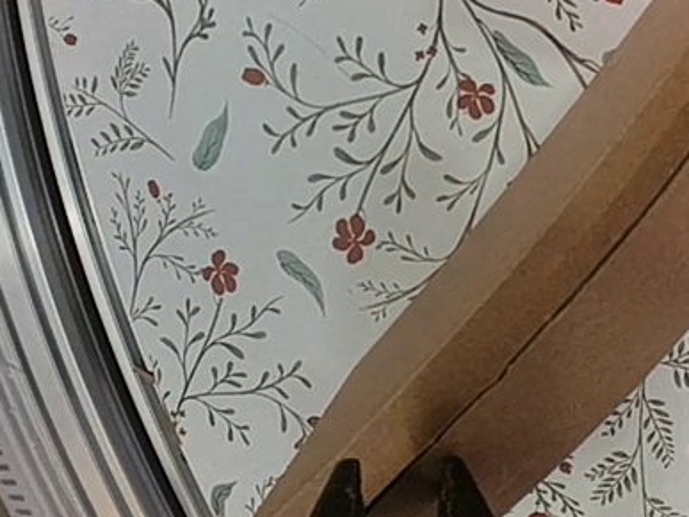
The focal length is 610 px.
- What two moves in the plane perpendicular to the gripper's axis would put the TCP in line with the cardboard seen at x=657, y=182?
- right by 4.2 centimetres / up by 4.7 centimetres
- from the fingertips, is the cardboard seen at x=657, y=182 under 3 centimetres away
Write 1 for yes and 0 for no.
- 0
